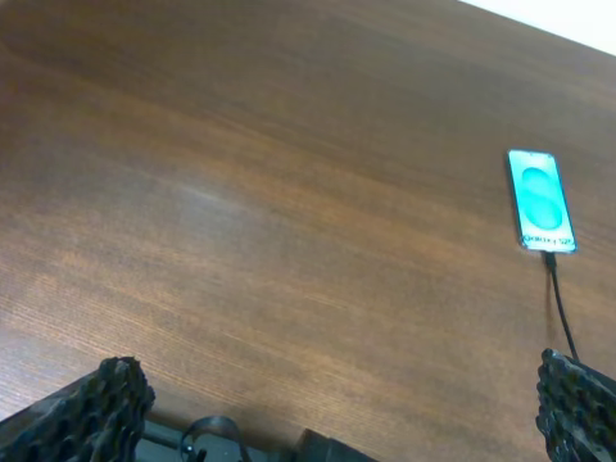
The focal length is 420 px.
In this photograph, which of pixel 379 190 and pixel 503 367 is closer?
pixel 503 367

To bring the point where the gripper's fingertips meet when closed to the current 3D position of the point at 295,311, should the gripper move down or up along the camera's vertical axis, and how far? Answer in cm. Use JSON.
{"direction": "down", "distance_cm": 4.6}

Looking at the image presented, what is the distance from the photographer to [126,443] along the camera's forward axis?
0.091 m

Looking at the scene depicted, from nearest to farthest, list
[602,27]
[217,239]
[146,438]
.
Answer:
[146,438] < [217,239] < [602,27]

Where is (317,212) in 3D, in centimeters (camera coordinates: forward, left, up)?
(47.4, -1.2, 2.1)

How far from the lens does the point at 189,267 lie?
431 millimetres

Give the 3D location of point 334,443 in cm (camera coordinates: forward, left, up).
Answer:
(23.6, -1.5, -12.1)

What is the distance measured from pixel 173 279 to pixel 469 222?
0.336 metres

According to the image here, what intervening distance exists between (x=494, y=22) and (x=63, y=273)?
2.358 ft

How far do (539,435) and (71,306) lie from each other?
461 millimetres

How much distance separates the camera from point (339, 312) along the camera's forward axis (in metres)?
0.422

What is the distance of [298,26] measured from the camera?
2.014ft

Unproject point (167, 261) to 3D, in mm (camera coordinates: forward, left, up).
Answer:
(432, 140, -30)

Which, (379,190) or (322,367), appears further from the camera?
(379,190)

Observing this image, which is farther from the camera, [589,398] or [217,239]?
[217,239]

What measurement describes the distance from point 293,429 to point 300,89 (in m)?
0.410

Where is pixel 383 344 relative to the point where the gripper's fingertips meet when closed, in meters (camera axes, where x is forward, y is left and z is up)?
(0.316, -0.067, -0.080)

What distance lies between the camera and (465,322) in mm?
428

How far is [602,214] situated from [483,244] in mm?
187

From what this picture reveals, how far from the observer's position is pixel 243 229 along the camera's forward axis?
455 mm

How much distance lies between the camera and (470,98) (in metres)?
0.584

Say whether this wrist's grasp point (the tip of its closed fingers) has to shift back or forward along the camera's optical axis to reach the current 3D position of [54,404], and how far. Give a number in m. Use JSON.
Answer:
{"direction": "back", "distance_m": 0.022}

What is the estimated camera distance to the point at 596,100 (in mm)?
611

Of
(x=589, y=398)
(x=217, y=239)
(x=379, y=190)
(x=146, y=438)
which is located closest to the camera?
(x=589, y=398)

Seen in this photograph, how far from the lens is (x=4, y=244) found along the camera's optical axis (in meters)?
0.426

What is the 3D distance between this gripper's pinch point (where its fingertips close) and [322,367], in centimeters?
31.7

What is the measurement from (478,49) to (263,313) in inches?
20.93
